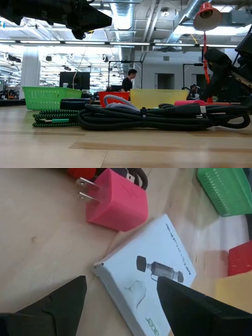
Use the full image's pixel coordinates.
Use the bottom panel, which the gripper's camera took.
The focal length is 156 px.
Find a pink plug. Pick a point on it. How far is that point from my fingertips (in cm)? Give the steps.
Where the fingertips would meet: pixel (122, 281), depth ≈ 10.9 cm
Pink plug: pixel (116, 201), depth ≈ 9.7 cm
Ahead = object depth - fingertip depth = 9.7 - 10.9 = -1.2 cm
Right of the fingertips ≈ -0.5 cm
Down from the fingertips ≈ -5.2 cm
Distance = √(ahead² + right² + down²) = √((-1.2)² + (-0.5)² + (-5.2)²) = 5.4 cm
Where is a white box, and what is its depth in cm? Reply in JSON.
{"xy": [149, 290], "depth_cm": 12.0}
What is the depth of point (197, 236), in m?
0.239
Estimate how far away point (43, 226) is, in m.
0.096
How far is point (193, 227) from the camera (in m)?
0.236
